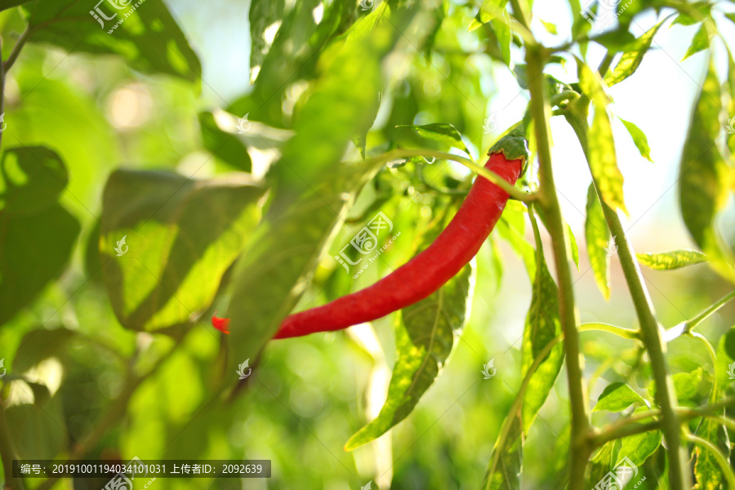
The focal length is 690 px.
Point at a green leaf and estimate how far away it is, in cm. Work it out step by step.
Position in the image: (310, 186)
Endpoints: (244, 358), (384, 2)
Size in pixels = sqrt((384 - 244)**2 + (358 - 2)**2) = 383 px
Actual size ~ 9.3 cm
Depth = focal length * actual size / size in pixels = 690 * 9.3 / 383 = 16.8 cm
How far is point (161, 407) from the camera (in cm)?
21.3
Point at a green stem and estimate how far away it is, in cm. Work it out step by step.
Position in the image: (458, 159)
Endpoints: (365, 161), (535, 195)
Size in pixels = sqrt((535 - 365)**2 + (195 - 161)**2) = 173 px
Actual size ~ 5.5 cm
Depth = focal length * actual size / size in pixels = 690 * 5.5 / 173 = 21.9 cm
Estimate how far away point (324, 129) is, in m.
0.16
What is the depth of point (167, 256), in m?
0.23
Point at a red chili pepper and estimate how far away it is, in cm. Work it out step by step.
Position in the image: (424, 262)
Endpoints: (277, 338), (524, 152)
Size in pixels = sqrt((524 - 277)**2 + (338 - 152)**2) = 309 px
Actual size ~ 10.1 cm
Depth = focal length * actual size / size in pixels = 690 * 10.1 / 309 = 22.6 cm
